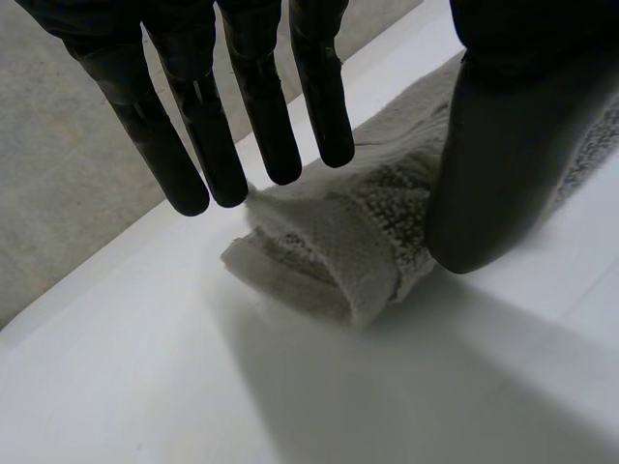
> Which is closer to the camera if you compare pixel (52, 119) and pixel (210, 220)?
Pixel (210, 220) is closer.
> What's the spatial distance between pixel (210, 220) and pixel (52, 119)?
0.288 meters or so.
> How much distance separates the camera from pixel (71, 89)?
Depth: 0.485 meters.
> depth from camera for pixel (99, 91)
It's about 0.499 meters away.
